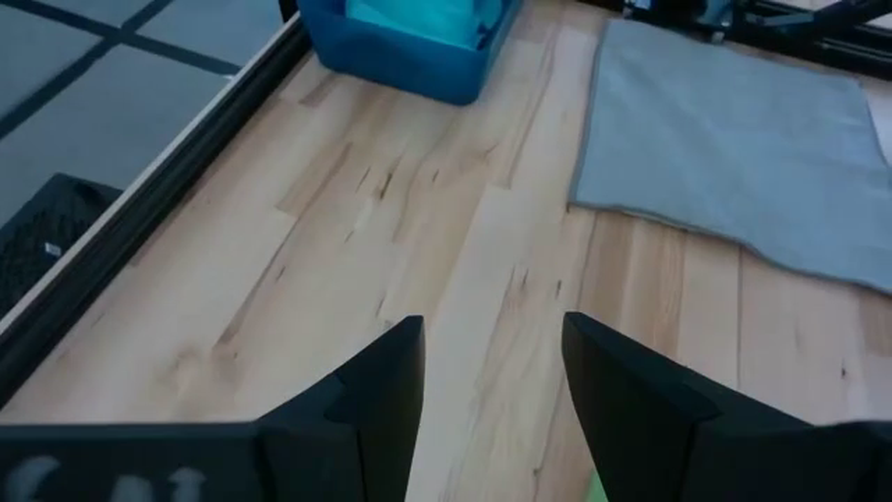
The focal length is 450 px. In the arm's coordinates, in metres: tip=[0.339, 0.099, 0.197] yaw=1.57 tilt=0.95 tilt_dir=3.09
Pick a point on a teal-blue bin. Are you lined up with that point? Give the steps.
Teal-blue bin: pixel (438, 70)
Spot straight below the gripper: (442, 473)
Offset right in the image ≈ -0.011 m
Offset up in the image ≈ 0.328 m
Image right, in the arm's axes = (cos(yaw), sin(yaw)) = (cos(1.57), sin(1.57)) = (0.001, 1.000)
Image up, in the arm's axes = (-sin(yaw), cos(yaw)) = (-1.000, 0.001)
Move = offset right * image right + offset up * image up = -0.011 * (0.001, 1.000) + 0.328 * (-1.000, 0.001) = (-0.328, -0.011) m
Target = tip + move = (0.339, 0.099) + (-0.328, -0.011) = (0.011, 0.088) m
Distance to move = sqrt((-0.328)^2 + (-0.011)^2) = 0.328 m
Lined up (within 0.02 m)? 0.328 >= 0.02, so no
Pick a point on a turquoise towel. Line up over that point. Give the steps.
Turquoise towel: pixel (453, 21)
Spot straight below the gripper: (442, 473)
Offset right in the image ≈ 0.003 m
Offset up in the image ≈ 0.421 m
Image right, in the arm's axes = (cos(yaw), sin(yaw)) = (cos(1.57), sin(1.57)) = (0.001, 1.000)
Image up, in the arm's axes = (-sin(yaw), cos(yaw)) = (-1.000, 0.001)
Move = offset right * image right + offset up * image up = 0.003 * (0.001, 1.000) + 0.421 * (-1.000, 0.001) = (-0.421, 0.003) m
Target = tip + move = (0.339, 0.099) + (-0.421, 0.003) = (-0.082, 0.102) m
Distance to move = sqrt((-0.421)^2 + 0.003^2) = 0.421 m
Already lined up (within 0.02 m)? 0.421 >= 0.02, so no
